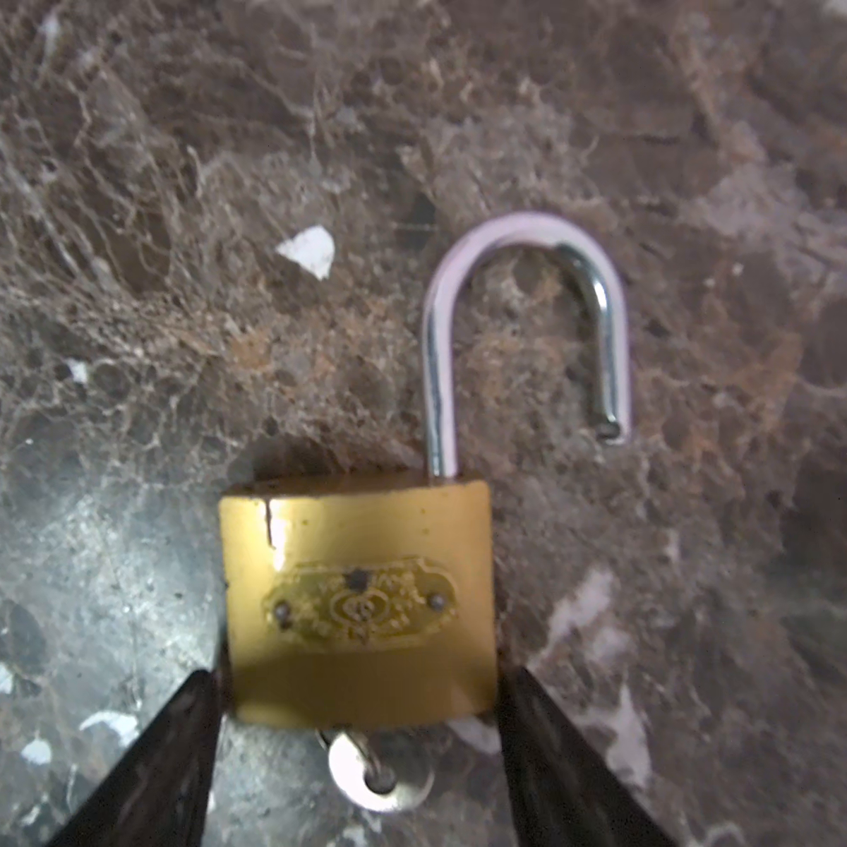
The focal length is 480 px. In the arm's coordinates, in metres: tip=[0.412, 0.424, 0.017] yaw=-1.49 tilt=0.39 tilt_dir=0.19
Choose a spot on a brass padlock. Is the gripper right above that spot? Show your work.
Brass padlock: at (358, 601)
Going straight down, the gripper lands at: (349, 696)
Offset right in the image ≈ 0.002 m
Offset up in the image ≈ 0.024 m
Image right, in the arm's axes = (cos(yaw), sin(yaw)) = (cos(-1.49), sin(-1.49)) = (0.081, -0.997)
Image up, in the arm's axes = (-sin(yaw), cos(yaw)) = (0.997, 0.081)
Move = offset right × image right + offset up × image up = 0.002 × (0.081, -0.997) + 0.024 × (0.997, 0.081) = (0.024, 0.000) m
Target = tip + move = (0.412, 0.424) + (0.024, 0.000) = (0.436, 0.424) m
Distance to move = √(0.024² + 0.000²) = 0.024 m
Lined up (within 0.02 m)? 0.024 ≥ 0.02, so no
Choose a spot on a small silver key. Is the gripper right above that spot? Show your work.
Small silver key: at (369, 777)
Going straight down, the gripper lands at: (349, 696)
Offset right in the image ≈ 0.004 m
Offset up in the image ≈ -0.014 m
Image right, in the arm's axes = (cos(yaw), sin(yaw)) = (cos(-1.49), sin(-1.49)) = (0.081, -0.997)
Image up, in the arm's axes = (-sin(yaw), cos(yaw)) = (0.997, 0.081)
Move = offset right × image right + offset up × image up = 0.004 × (0.081, -0.997) + (-0.014) × (0.997, 0.081) = (-0.014, -0.005) m
Target = tip + move = (0.412, 0.424) + (-0.014, -0.005) = (0.398, 0.419) m
Distance to move = √((-0.014)² + (-0.005)²) = 0.015 m
Lined up (within 0.02 m)? 0.015 < 0.02, so yes
